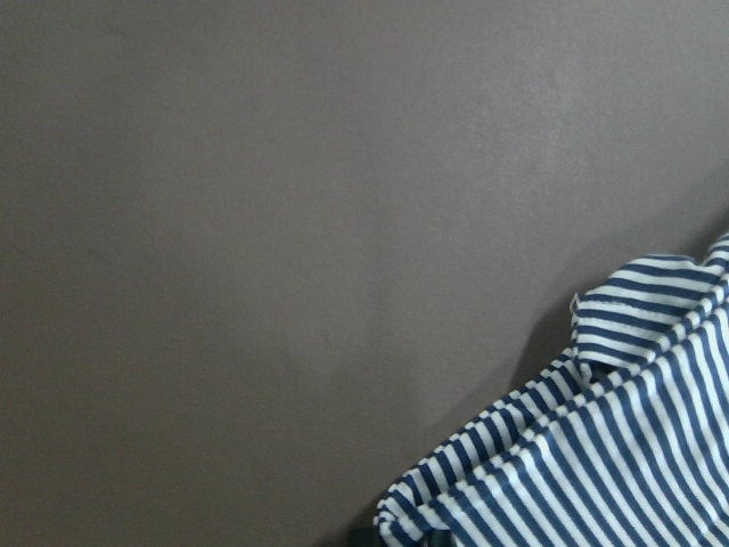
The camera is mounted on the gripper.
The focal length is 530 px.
1. What's the distance to point (353,233) from the camera position?
18.2cm.
2. the depth at point (319,280)?
17.8cm.
3. Say whether point (562,30) is located less than 50cm from the camera that shot this. Answer yes or no.
Yes.
